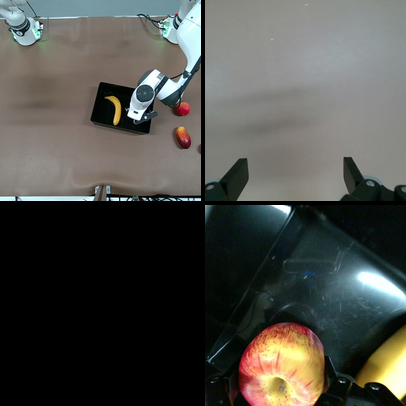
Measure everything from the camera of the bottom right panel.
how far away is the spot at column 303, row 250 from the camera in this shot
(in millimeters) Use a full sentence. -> In camera coordinates, the spot at column 303, row 250 has a depth of 169 mm.
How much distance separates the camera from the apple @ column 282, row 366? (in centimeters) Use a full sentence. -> The camera is separated from the apple @ column 282, row 366 by 12.2 cm.
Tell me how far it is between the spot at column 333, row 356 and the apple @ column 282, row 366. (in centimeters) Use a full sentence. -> A string stretched from the spot at column 333, row 356 to the apple @ column 282, row 366 would measure 9.1 cm.
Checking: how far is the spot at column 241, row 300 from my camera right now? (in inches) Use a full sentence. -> Looking through the camera, the spot at column 241, row 300 is about 7.2 in away.
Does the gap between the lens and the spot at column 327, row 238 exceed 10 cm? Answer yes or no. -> Yes.
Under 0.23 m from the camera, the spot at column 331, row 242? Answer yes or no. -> Yes.
